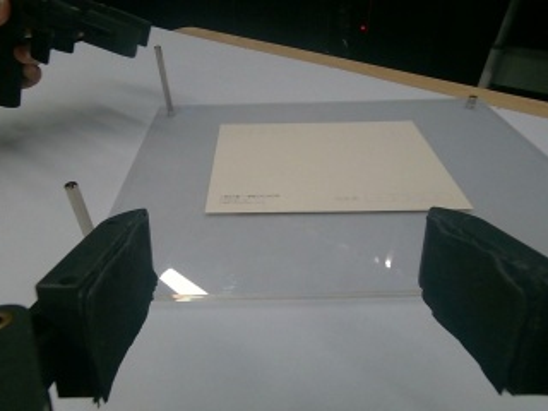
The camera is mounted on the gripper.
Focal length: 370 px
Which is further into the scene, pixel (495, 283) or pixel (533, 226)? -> pixel (533, 226)
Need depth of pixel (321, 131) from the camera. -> around 34.9 cm
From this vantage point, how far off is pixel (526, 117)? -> around 38.2 cm
